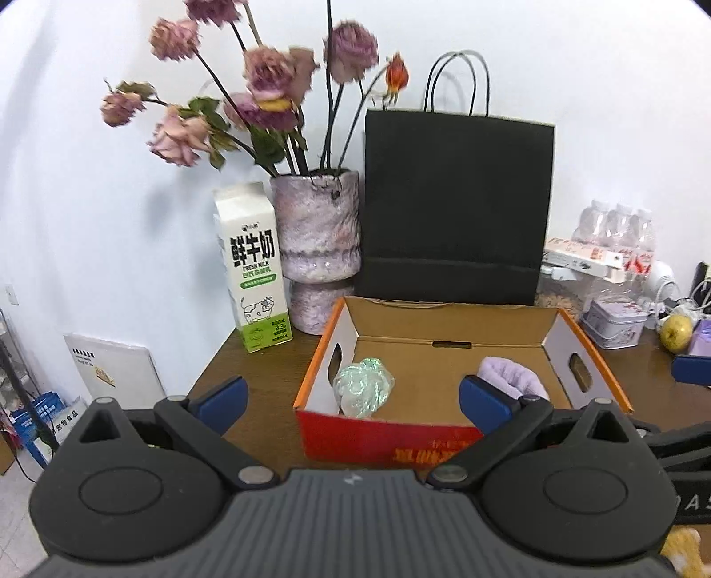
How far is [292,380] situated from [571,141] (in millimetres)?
586

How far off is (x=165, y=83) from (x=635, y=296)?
0.996 m

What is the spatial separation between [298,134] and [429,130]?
0.164 metres

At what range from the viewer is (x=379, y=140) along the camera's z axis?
1.285 ft

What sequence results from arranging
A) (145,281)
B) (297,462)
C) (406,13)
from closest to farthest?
(297,462), (406,13), (145,281)

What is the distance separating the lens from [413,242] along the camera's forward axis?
440 mm

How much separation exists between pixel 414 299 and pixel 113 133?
0.697 metres

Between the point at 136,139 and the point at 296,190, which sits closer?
the point at 296,190

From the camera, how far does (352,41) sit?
0.887 ft

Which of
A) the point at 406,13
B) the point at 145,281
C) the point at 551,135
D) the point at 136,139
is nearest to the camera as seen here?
the point at 551,135

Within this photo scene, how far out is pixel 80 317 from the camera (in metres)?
0.741

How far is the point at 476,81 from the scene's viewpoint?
420 mm

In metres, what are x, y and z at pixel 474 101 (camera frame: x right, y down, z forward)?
(0.192, -0.309, 0.436)

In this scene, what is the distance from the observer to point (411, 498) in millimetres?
52

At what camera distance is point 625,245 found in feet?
1.496

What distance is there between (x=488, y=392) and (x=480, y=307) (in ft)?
1.162

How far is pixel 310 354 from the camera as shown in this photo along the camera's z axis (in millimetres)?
471

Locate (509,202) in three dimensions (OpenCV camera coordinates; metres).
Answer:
(0.204, -0.122, 0.391)

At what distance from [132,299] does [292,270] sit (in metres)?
0.506

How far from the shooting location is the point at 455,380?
1.337 feet

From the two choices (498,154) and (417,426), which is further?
(498,154)

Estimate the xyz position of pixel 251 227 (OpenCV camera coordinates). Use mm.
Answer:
(-132, -88, 407)

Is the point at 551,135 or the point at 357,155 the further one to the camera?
the point at 357,155
